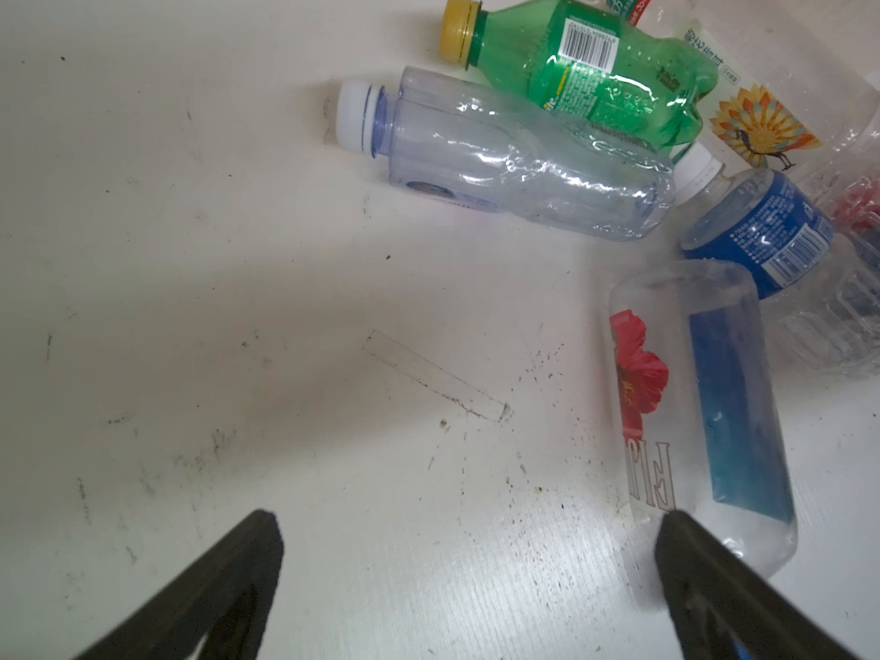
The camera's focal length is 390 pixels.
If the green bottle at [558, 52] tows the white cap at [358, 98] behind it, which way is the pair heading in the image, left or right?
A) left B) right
B)

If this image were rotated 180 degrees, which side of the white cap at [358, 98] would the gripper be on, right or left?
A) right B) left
B)

